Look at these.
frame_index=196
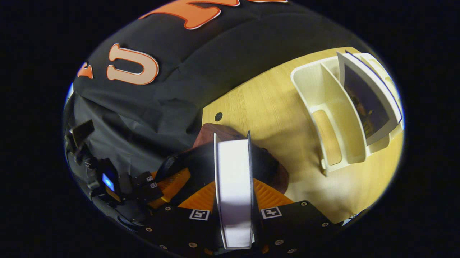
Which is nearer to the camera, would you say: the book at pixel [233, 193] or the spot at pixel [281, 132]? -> book at pixel [233, 193]
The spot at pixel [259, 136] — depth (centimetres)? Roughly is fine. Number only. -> 41
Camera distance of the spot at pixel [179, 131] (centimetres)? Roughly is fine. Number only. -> 71
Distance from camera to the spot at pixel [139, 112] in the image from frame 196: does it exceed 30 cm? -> yes
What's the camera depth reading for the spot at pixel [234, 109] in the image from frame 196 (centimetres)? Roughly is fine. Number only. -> 53
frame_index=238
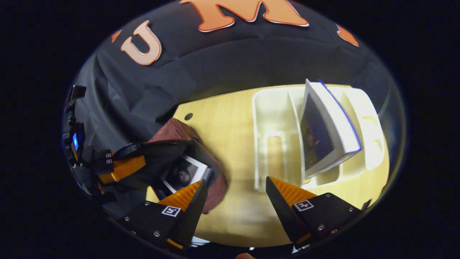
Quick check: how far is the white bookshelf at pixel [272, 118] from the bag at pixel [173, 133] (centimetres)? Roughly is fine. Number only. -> 35
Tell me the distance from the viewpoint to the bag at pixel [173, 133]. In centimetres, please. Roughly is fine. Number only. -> 38
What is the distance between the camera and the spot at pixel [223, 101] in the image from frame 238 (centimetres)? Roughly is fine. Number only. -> 56
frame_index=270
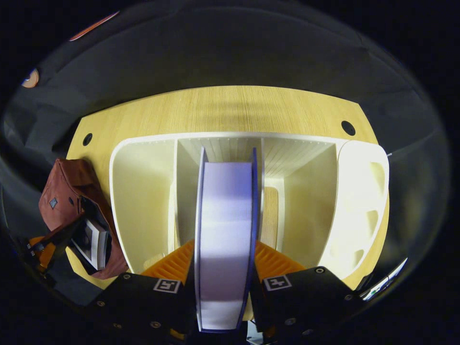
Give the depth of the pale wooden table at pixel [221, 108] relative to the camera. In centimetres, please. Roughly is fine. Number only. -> 34
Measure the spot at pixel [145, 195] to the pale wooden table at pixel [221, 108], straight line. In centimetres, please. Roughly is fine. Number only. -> 28
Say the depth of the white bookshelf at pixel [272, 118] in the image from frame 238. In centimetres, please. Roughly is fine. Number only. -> 31
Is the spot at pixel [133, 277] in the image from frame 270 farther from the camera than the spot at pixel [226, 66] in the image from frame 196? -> no
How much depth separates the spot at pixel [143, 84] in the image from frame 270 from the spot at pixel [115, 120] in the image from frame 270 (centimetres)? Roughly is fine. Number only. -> 7
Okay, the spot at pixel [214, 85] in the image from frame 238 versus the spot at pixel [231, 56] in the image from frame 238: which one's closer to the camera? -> spot at pixel [231, 56] in the image from frame 238
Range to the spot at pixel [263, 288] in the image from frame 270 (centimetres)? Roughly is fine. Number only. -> 6
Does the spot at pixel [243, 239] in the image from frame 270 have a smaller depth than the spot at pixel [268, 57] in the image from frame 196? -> yes
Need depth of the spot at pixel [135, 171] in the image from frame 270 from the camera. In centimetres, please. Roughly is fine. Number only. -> 19
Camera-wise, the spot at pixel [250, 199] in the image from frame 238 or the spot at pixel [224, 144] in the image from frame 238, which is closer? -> spot at pixel [250, 199] in the image from frame 238
